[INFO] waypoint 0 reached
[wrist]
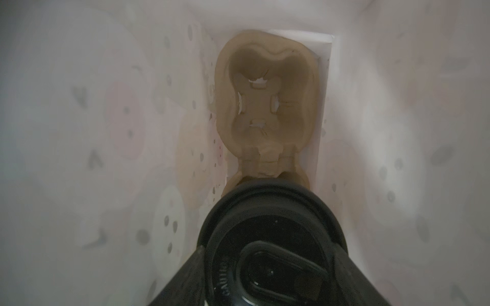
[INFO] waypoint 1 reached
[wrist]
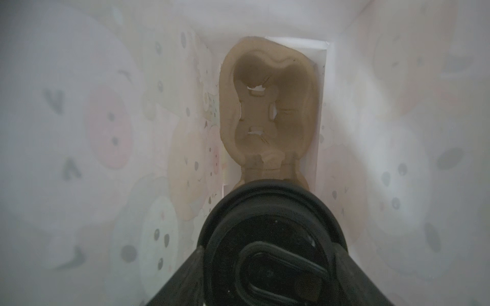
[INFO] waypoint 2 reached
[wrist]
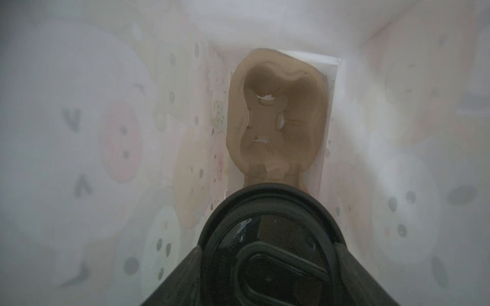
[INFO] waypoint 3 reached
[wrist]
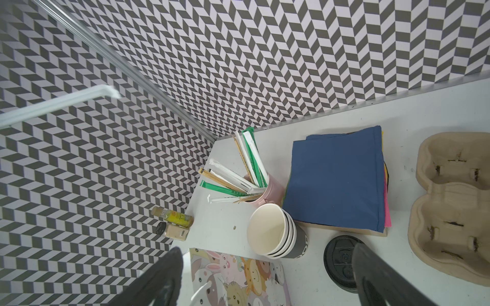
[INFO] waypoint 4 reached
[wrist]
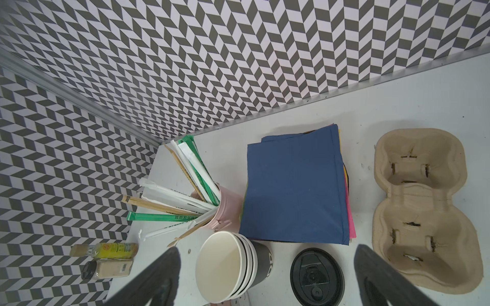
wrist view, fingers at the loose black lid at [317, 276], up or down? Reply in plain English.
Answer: That's a move down.
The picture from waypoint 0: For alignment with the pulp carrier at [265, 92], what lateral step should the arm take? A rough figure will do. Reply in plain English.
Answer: My estimate is 11 millimetres right.
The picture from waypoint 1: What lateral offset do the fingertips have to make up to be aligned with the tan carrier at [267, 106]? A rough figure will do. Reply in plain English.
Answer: Best guess: 15 millimetres right.
